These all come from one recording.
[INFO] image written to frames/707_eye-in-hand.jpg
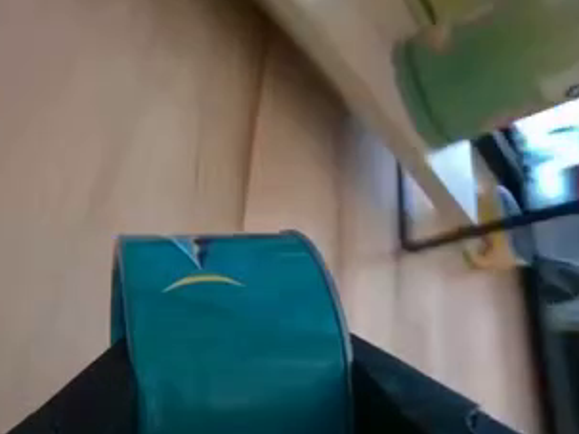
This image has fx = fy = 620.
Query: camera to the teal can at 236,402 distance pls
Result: Approximately 0.086 metres.
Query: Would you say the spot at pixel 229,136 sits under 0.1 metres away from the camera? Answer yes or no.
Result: No.
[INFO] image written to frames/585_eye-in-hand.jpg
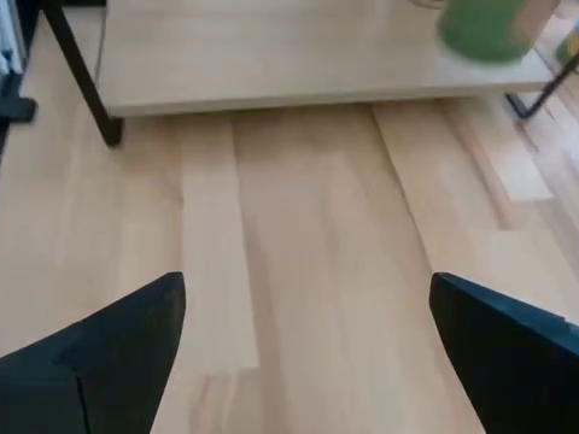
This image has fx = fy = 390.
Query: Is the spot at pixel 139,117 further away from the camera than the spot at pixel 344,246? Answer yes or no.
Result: Yes.
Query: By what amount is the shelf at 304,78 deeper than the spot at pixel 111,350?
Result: Approximately 0.272 metres.
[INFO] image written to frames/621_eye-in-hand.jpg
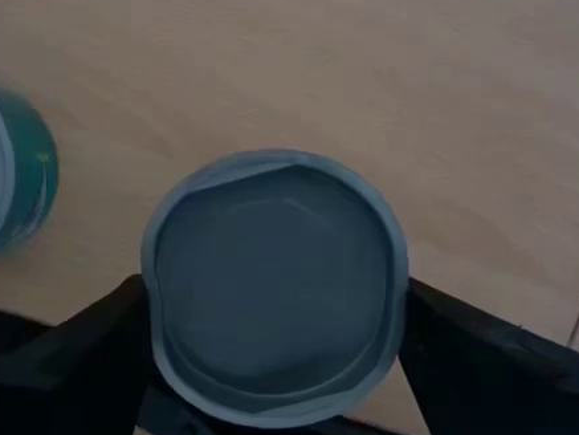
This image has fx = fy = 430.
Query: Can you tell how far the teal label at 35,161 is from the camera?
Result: Approximately 0.125 metres.
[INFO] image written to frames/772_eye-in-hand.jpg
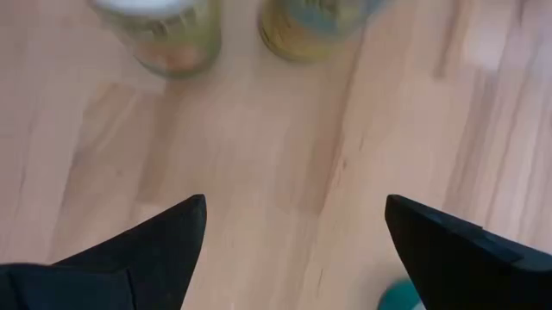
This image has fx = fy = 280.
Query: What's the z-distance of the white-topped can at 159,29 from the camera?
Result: Approximately 0.123 metres.
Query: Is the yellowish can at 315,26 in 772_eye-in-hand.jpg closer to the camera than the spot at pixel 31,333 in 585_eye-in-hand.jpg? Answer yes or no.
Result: Yes.
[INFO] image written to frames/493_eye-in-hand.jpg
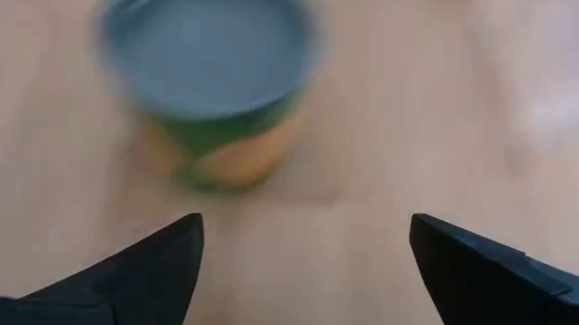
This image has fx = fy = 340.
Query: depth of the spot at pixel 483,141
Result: Approximately 0.168 metres.
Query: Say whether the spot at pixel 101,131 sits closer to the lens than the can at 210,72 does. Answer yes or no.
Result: No.
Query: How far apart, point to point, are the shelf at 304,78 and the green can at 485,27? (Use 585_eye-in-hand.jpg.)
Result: Approximately 0.151 metres.
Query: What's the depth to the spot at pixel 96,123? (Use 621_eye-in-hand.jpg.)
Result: Approximately 0.138 metres.
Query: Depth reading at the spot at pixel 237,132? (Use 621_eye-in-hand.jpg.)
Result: Approximately 0.145 metres.
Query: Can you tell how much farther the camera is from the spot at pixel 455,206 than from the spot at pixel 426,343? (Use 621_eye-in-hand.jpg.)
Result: Approximately 0.070 metres.
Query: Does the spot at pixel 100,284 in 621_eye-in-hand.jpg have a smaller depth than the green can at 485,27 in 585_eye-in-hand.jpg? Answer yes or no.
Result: Yes.
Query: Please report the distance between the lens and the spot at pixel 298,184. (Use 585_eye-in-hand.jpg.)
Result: Approximately 0.333 metres.
